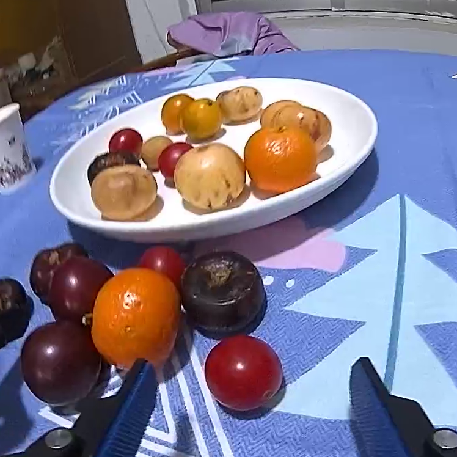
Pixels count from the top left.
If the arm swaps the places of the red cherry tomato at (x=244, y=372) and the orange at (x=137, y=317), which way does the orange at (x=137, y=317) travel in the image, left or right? right
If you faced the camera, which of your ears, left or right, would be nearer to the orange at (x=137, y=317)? right
